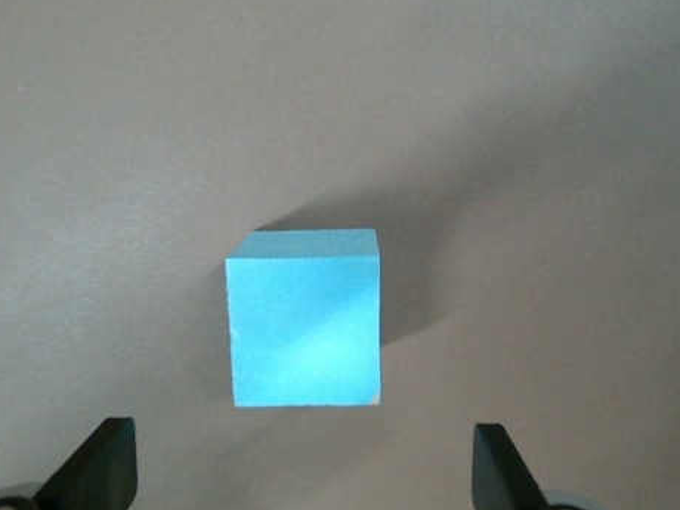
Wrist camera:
how much to nudge the hand left or right for the light blue block
Tell me briefly.

0.5 cm left, more or less.

Along the approach vector, what's the offset from the TCP to the light blue block? Tell me briefly.

The light blue block: 6.0 cm.

To have my jaws aim straight at the light blue block, which way in my camera view: up or down? Tell me briefly.

In the picture, up.

